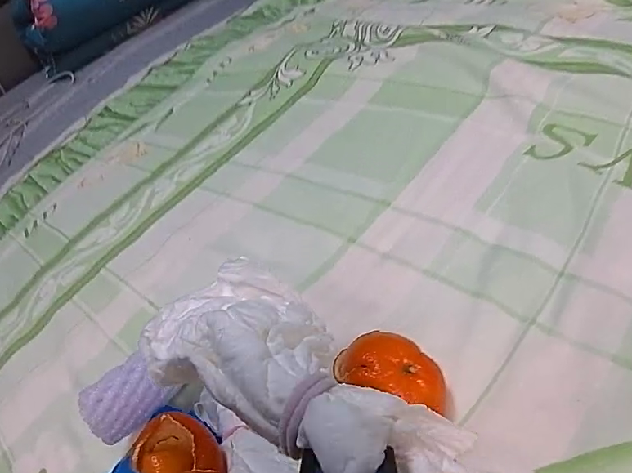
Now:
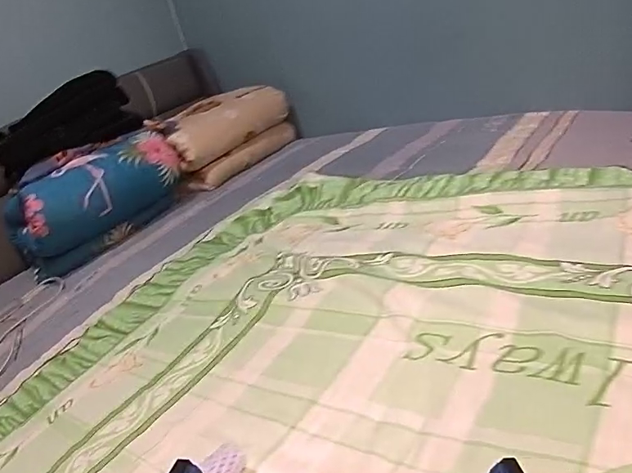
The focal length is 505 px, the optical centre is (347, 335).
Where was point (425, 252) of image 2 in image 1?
[539, 31]
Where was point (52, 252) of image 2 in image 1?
[63, 46]
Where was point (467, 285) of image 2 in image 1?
[607, 75]
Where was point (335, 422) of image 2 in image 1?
[421, 238]
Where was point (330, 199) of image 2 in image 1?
out of view
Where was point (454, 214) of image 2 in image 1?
out of view
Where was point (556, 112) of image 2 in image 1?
out of view
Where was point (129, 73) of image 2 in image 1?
out of view
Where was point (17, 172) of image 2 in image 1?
out of view
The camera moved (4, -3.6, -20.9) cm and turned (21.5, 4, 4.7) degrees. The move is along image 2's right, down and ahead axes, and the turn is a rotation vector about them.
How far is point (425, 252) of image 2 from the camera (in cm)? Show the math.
Match in image 1: (539, 31)
Lens distortion: too large to triangulate
Depth ≈ 81.7 cm
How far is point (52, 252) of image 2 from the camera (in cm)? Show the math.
Match in image 1: (63, 46)
Lens distortion: too large to triangulate
Depth ≈ 145.6 cm
